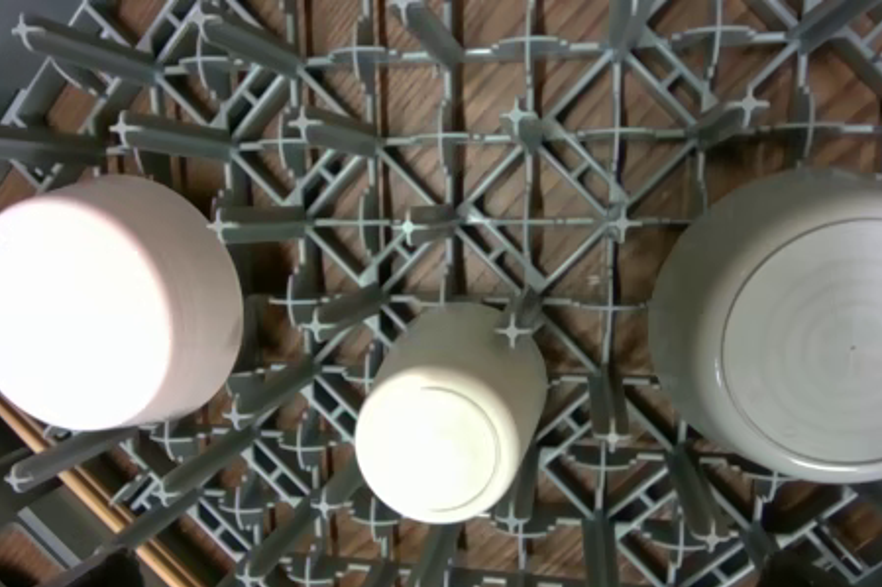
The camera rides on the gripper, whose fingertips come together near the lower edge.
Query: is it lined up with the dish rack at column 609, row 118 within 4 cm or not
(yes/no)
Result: no
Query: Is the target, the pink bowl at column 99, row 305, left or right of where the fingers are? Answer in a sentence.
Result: With the gripper as reference, the pink bowl sits to the left.
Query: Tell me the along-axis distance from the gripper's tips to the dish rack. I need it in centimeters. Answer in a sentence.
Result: Projected onto the approach axis, the distance from the fingertips to the dish rack comes to 22.9 cm.
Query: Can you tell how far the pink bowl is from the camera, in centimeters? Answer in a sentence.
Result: Measured from the camera, the pink bowl is 25.5 cm away.
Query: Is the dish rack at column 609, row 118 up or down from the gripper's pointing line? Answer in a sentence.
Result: For pointing at the dish rack at column 609, row 118, the required vertical shift in the gripper frame is up.
